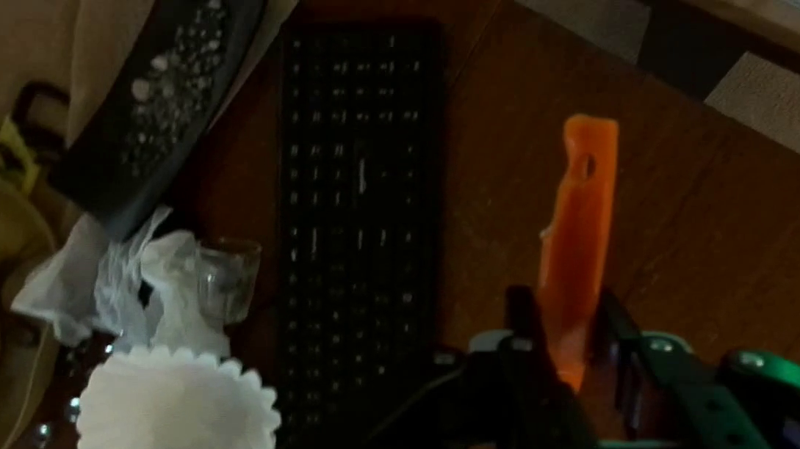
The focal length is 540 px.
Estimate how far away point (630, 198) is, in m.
0.404
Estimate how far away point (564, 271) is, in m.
0.156
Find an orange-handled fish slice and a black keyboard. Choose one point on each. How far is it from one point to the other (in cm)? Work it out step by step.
Orange-handled fish slice: at (574, 235), depth ≈ 15.3 cm
Black keyboard: at (362, 68), depth ≈ 42.6 cm
Difference across the image ≈ 18.4 cm
Depth difference = 42.6 − 15.3 = 27.3 cm
Distance = √(difference across the image² + depth difference²) = √(18.4² + 27.3²) = 32.9 cm
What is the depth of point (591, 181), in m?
0.149
